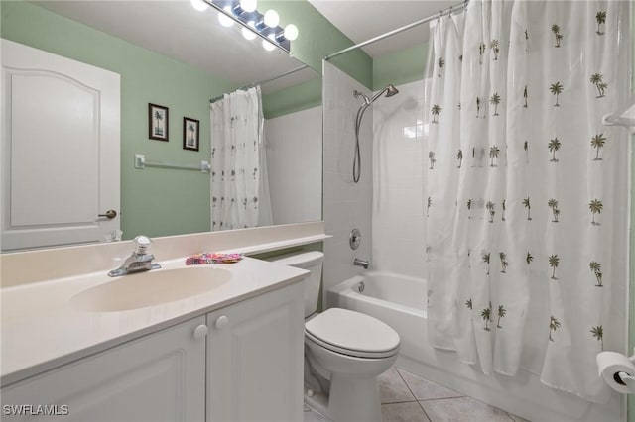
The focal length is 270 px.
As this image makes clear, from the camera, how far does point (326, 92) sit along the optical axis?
6.25 ft

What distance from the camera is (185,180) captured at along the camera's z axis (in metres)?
1.18

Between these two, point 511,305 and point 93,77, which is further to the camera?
point 511,305

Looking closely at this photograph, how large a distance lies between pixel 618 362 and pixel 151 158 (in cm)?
185

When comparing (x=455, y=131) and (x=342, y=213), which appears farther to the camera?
(x=342, y=213)

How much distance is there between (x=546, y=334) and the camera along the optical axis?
1.31 m

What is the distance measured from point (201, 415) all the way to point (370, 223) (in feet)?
6.67

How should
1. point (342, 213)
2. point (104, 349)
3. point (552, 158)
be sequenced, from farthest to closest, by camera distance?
1. point (342, 213)
2. point (552, 158)
3. point (104, 349)

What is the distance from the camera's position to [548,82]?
127 centimetres

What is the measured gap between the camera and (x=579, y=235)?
1.21 meters

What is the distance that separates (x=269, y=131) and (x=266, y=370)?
126cm

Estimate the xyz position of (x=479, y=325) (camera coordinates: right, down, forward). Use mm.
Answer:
(838, 592, 1385)

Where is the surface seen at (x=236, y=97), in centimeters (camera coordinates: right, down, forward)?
(-41, -58, 137)

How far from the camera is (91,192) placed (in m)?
0.93

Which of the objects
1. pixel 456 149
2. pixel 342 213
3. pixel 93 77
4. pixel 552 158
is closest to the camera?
pixel 93 77

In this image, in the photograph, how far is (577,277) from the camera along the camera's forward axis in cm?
121

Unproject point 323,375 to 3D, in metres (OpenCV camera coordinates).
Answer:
(0.04, 0.92, 1.49)

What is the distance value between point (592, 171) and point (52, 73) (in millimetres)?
2055

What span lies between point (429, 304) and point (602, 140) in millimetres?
1106

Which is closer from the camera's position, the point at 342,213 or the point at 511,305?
the point at 511,305

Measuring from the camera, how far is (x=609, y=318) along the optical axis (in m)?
1.16

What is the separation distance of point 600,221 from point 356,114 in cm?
164

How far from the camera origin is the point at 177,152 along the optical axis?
1151mm
